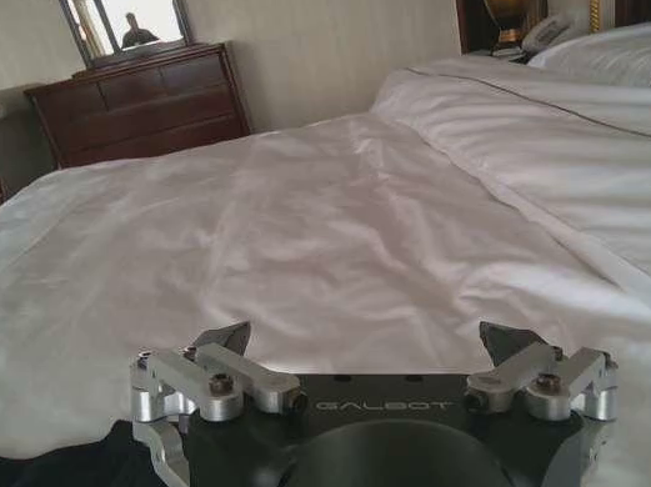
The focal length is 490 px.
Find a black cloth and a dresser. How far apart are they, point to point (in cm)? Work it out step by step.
Black cloth: at (105, 477), depth ≈ 42.0 cm
Dresser: at (166, 103), depth ≈ 287.6 cm
Difference across the image ≈ 123.8 cm
Depth difference = 287.6 − 42.0 = 245.6 cm
Total distance = √(difference across the image² + depth difference²) = √(123.8² + 245.6²) = 275.0 cm
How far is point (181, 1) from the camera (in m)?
3.083
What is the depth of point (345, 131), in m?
1.388
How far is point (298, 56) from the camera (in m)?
3.322
